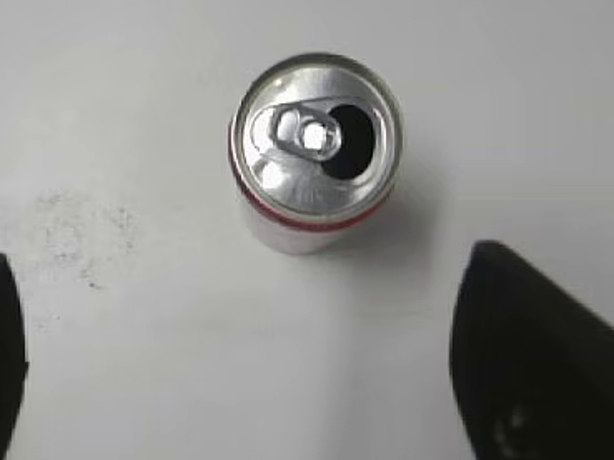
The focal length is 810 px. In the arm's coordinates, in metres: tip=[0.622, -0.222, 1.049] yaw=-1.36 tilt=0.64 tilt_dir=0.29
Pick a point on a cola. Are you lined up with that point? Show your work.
Cola: pixel (316, 150)
Going straight down, the gripper lands at: (268, 316)
Error right in the image ≈ 0.018 m
Error up in the image ≈ 0.048 m
Image right, in the arm's axes = (cos(yaw), sin(yaw)) = (cos(-1.36), sin(-1.36)) = (0.209, -0.978)
Image up, in the arm's axes = (-sin(yaw), cos(yaw)) = (0.978, 0.209)
Move = error right · image right + error up · image up = 0.018 · (0.209, -0.978) + 0.048 · (0.978, 0.209) = (0.051, -0.008) m
Goal = tip + move = (0.622, -0.222) + (0.051, -0.008) = (0.673, -0.230) m
Distance to move = √(0.051² + (-0.008)²) = 0.052 m
Lined up (within 0.02 m)? 0.052 ≥ 0.02, so no
